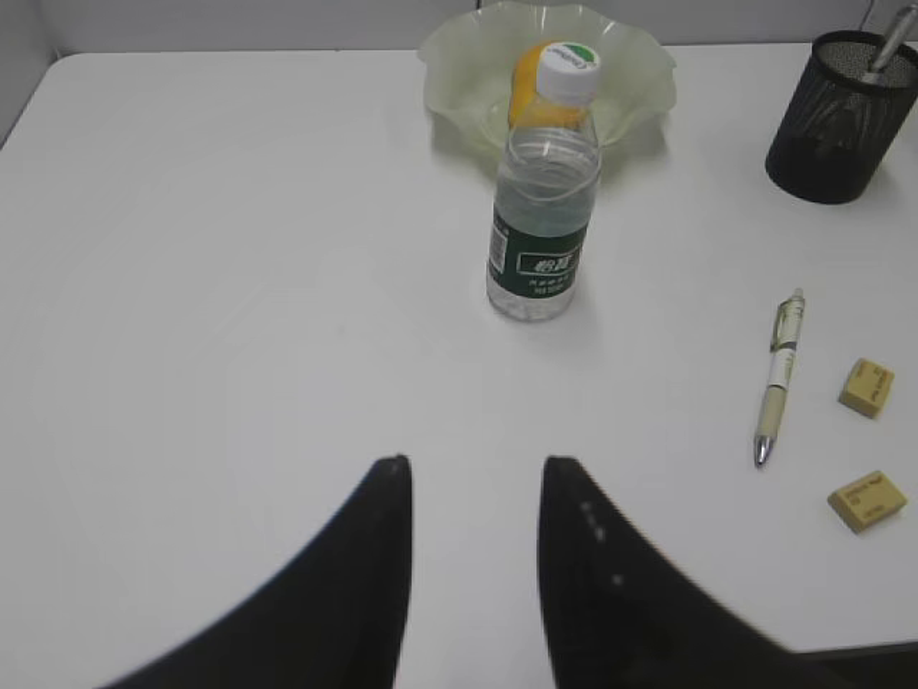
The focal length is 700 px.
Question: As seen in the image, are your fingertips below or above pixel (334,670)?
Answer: above

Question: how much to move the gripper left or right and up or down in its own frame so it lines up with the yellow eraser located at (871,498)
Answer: right 0.21 m / down 0.14 m

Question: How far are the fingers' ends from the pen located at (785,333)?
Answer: 0.38 m

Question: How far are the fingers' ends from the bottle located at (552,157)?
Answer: 0.28 m

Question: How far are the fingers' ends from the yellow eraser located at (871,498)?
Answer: 0.33 m

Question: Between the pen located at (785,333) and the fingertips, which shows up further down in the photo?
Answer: the fingertips

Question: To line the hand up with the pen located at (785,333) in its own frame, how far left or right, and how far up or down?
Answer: right 0.20 m / down 0.09 m

